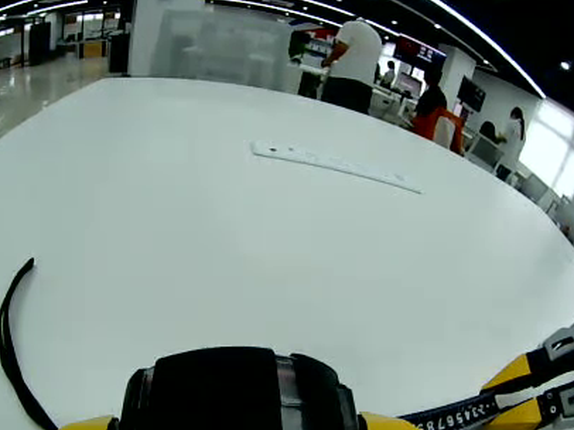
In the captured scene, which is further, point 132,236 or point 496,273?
point 496,273

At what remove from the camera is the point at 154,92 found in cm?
63.4

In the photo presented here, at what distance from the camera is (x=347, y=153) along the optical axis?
0.533 metres

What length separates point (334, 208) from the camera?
0.342m

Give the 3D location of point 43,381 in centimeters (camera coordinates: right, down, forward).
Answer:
(-13.5, 8.6, 10.5)

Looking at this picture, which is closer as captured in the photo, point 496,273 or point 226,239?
point 226,239

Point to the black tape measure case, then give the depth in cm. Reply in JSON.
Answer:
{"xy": [238, 426], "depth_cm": 5.9}

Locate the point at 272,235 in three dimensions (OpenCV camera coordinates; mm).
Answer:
(-13, 18, 268)

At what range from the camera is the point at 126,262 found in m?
0.196

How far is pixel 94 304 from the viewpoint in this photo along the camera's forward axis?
15.9 centimetres

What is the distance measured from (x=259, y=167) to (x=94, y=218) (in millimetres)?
213

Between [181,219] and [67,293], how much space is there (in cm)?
11.9

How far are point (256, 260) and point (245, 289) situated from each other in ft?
0.107

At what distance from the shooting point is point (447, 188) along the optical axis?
0.585 meters

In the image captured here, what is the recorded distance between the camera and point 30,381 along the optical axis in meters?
0.101

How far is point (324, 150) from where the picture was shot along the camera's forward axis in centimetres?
50.8

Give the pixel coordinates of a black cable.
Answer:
(9,355)

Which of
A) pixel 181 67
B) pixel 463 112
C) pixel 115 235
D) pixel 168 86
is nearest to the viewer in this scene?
pixel 115 235

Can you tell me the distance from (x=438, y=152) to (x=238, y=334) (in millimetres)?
977
